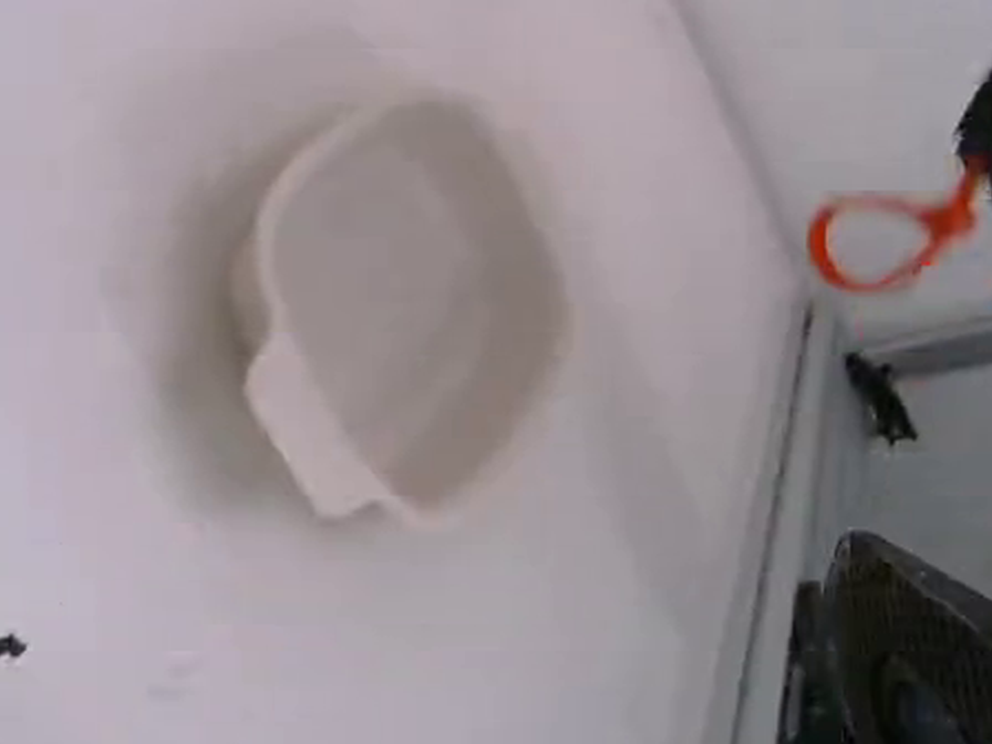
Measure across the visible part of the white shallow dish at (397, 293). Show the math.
Real size ≈ 14.2 cm
Edges: (308, 144), (477, 481)
Apparent size = √((477 − 308)² + (481 − 144)²) = 377 px
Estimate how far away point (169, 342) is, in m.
0.285
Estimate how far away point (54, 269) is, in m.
0.259
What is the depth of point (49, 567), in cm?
23.2
